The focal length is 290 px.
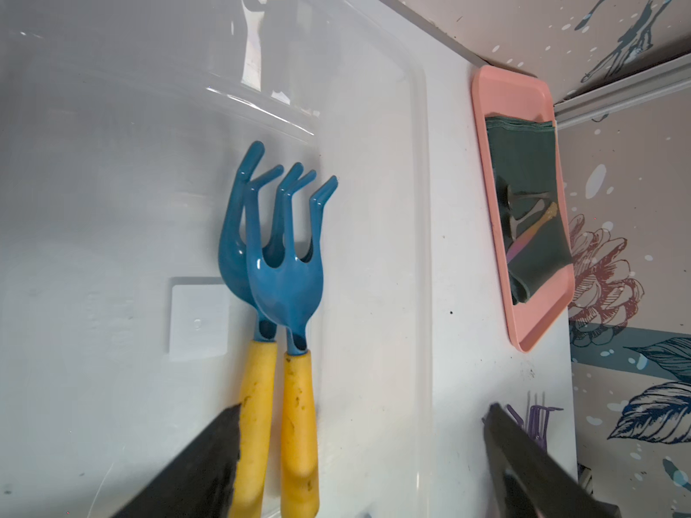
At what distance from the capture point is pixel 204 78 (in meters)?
0.184

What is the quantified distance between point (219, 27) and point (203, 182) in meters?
0.097

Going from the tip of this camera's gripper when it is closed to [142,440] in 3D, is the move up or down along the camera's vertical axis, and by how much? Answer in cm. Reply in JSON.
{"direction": "down", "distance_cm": 4.1}

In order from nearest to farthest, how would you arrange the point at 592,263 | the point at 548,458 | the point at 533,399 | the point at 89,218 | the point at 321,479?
the point at 548,458, the point at 89,218, the point at 321,479, the point at 533,399, the point at 592,263

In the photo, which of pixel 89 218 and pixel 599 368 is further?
pixel 599 368

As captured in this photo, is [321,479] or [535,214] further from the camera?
[535,214]

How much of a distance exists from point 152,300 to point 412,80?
0.298 m

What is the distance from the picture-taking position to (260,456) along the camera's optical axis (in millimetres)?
172

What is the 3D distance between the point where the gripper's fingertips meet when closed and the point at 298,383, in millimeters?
99

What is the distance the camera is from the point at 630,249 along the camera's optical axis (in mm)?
532

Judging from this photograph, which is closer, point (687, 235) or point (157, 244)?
point (157, 244)

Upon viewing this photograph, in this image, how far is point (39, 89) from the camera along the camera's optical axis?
14.4cm

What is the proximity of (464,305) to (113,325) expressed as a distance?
32.6 cm

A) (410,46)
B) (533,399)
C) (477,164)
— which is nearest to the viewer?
(410,46)

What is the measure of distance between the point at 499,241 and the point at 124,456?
409mm

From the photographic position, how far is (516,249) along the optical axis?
417 mm

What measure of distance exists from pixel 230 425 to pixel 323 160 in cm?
18.8

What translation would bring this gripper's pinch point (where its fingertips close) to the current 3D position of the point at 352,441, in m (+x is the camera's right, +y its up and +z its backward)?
(0.000, -0.093, -0.148)

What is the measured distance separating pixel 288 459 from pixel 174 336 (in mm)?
98

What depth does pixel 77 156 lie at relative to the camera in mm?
151

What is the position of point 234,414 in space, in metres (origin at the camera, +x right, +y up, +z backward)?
(-0.034, -0.045, -0.094)

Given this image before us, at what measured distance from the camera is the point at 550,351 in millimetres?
498

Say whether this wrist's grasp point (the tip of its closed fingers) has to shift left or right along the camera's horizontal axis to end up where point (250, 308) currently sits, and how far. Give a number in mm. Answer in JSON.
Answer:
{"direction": "left", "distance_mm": 68}

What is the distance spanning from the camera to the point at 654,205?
49.9cm

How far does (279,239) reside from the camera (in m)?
0.193

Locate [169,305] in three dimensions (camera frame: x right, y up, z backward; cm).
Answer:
(-9.8, -2.4, -17.1)

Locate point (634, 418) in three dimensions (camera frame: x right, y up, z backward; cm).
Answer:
(57.6, -29.7, -54.8)
